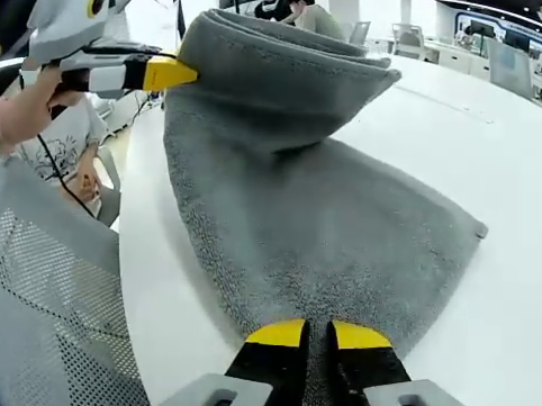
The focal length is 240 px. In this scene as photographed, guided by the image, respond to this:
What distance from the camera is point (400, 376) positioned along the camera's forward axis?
53 mm

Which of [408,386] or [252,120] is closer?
[408,386]

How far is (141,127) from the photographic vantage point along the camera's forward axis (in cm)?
52.7

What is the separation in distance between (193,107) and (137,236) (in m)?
0.134

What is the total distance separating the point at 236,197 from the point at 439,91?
1.777 feet

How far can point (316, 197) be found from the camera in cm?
18.4

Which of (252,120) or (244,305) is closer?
(244,305)

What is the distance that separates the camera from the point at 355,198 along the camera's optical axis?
0.175m

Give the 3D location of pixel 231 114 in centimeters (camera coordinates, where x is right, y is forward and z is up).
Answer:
(-3.8, 20.1, 7.9)

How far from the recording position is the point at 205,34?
0.487 feet

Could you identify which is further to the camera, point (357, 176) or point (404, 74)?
point (404, 74)

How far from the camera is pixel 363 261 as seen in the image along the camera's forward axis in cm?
13.3

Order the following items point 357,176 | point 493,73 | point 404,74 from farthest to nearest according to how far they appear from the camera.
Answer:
point 493,73, point 404,74, point 357,176

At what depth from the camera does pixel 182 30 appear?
69.2cm

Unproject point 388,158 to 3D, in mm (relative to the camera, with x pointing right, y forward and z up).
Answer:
(124, 229, 50)

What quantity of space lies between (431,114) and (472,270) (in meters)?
0.306

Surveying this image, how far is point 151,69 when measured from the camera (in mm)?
152

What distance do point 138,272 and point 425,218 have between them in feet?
0.767

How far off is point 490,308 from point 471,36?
235.67 inches

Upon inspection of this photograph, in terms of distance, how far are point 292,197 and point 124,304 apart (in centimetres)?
16.7

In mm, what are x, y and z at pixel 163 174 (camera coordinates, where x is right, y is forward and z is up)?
(-145, 293, 37)

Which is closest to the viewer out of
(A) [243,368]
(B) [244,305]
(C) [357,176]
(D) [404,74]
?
(A) [243,368]

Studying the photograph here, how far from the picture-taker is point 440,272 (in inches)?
4.46
